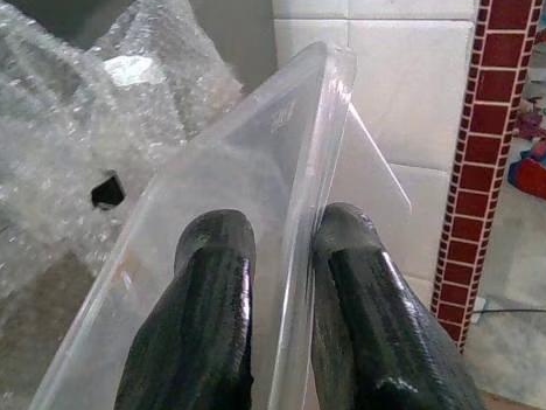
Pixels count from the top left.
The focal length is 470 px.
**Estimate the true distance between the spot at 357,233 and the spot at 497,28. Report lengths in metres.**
0.624 metres

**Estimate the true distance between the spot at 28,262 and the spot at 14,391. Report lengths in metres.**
0.096 metres

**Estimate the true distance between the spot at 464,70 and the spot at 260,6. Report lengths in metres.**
0.287 metres

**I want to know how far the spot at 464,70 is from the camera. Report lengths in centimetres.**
65.1 centimetres

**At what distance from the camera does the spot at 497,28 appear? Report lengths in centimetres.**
60.3 centimetres

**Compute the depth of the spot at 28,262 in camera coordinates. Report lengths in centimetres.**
26.3 centimetres

